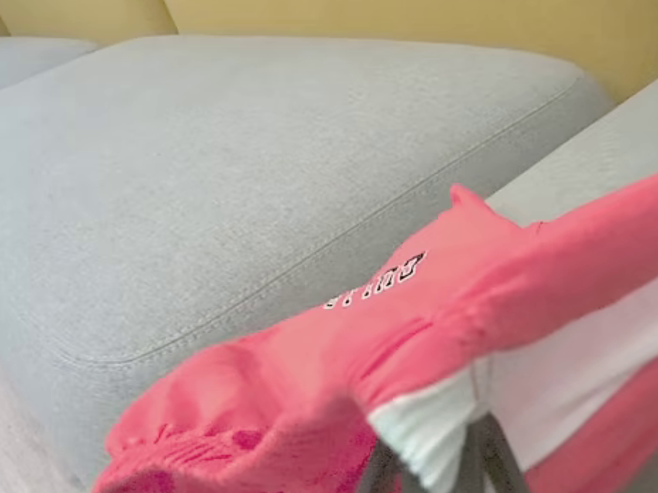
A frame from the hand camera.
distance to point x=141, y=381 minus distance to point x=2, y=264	-20.3 cm
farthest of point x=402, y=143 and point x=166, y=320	Point x=402, y=143
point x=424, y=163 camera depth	56.9 cm
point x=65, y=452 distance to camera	55.0 cm
